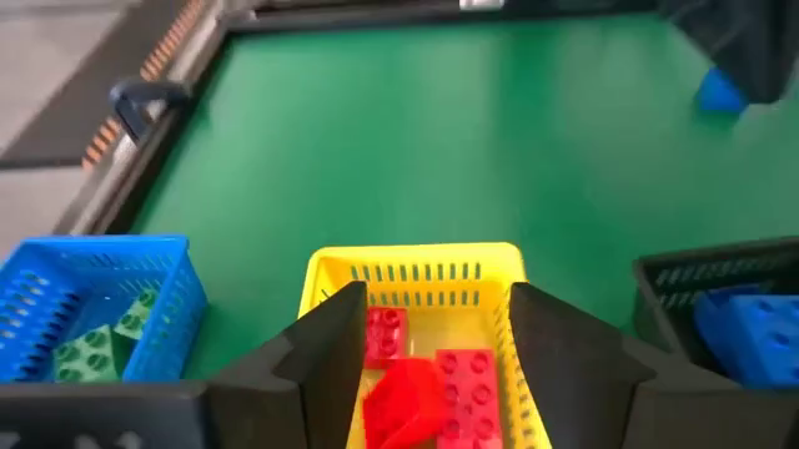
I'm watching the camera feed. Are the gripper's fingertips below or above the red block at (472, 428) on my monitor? Above.
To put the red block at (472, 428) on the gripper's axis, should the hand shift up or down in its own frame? Down.
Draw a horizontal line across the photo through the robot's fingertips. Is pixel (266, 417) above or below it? Below.
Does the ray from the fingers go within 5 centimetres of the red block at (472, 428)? No.
